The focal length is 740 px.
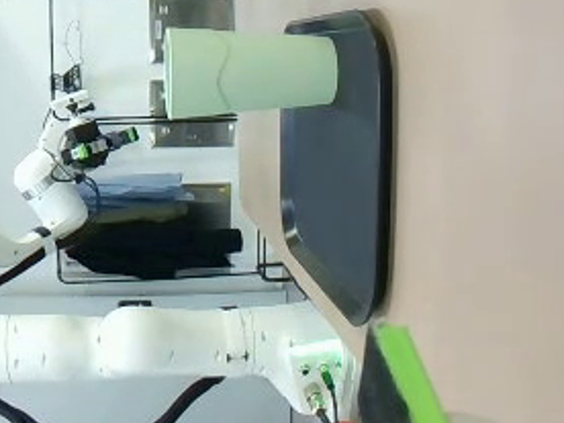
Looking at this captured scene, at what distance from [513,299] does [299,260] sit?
436mm

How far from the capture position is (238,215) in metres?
4.484

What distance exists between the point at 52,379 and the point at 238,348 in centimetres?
29.1

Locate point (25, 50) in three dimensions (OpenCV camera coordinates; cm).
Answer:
(-148.6, -93.7, 406.6)

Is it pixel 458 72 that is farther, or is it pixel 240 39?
pixel 240 39

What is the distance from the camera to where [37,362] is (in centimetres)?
106.7

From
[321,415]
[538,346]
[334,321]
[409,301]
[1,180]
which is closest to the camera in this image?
[538,346]

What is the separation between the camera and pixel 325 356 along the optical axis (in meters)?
1.133

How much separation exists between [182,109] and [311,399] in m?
0.634

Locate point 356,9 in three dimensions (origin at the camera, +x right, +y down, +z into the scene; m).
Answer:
(0.069, -0.176, 0.637)

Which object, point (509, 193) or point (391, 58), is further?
point (391, 58)

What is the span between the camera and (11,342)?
3.476 ft

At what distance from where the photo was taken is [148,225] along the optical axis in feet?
14.330

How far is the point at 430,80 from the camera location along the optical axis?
491mm

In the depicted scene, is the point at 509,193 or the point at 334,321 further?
the point at 334,321

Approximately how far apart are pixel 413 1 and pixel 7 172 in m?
4.081

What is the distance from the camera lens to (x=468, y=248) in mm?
447

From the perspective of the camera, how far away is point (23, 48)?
406.3 cm

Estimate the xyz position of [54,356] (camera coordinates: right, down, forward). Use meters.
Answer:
(-0.338, 0.225, 1.074)

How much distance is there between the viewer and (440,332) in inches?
19.36

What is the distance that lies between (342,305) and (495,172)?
0.926 ft

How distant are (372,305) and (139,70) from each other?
3.836 m

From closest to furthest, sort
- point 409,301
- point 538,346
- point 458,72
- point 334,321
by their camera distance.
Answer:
point 538,346 → point 458,72 → point 409,301 → point 334,321
